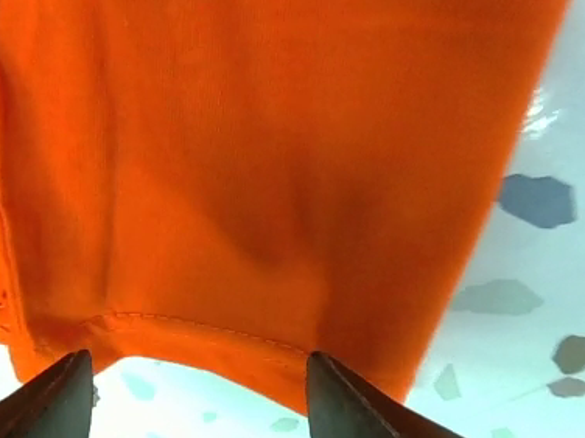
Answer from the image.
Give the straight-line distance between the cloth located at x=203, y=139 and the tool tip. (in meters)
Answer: 0.055 m.
